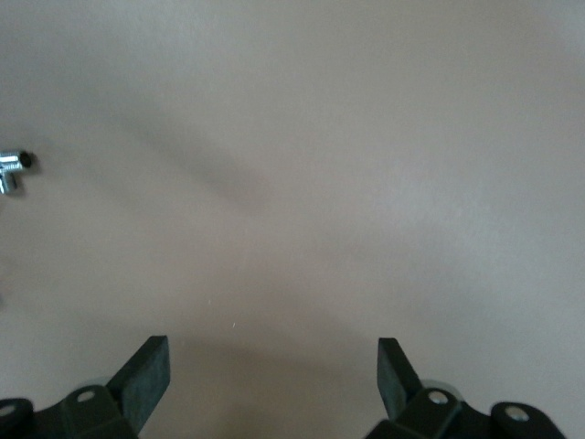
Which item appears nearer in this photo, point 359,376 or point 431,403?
point 431,403

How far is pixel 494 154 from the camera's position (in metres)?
0.333

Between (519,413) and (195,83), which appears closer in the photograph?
(519,413)

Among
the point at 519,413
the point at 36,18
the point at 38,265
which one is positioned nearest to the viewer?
the point at 519,413

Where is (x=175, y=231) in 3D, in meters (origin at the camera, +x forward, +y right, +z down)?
(0.347, -0.118, 0.008)

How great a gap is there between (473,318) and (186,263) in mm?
306

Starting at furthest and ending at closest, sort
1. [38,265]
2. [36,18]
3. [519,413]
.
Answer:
[38,265], [36,18], [519,413]

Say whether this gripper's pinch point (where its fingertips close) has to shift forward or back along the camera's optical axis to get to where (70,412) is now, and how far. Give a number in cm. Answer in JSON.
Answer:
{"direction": "back", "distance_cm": 6.7}

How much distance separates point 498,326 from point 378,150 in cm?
23.3

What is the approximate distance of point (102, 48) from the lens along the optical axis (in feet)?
1.005

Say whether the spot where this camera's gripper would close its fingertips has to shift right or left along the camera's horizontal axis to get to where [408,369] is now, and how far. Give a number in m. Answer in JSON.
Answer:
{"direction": "right", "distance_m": 0.050}

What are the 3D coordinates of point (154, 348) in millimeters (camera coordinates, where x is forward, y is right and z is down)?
(138, -55, 49)

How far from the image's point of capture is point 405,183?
339mm

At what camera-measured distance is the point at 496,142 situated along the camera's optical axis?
0.331 metres

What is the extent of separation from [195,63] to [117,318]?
26.7 centimetres

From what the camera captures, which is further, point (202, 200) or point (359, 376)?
point (359, 376)

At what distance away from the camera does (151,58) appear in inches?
12.16

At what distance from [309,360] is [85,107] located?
0.334m

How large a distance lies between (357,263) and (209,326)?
0.168m

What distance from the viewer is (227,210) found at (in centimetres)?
34.3

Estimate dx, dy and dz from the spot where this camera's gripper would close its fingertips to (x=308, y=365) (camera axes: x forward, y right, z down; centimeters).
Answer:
(22.2, 2.5, 9.3)

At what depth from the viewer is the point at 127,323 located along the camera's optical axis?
1.217 ft

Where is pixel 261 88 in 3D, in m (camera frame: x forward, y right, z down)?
(0.316, -0.030, -0.121)

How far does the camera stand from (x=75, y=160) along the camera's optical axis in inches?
12.96

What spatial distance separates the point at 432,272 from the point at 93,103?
362 mm

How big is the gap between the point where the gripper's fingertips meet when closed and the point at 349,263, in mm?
206

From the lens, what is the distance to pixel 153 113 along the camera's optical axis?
0.320m
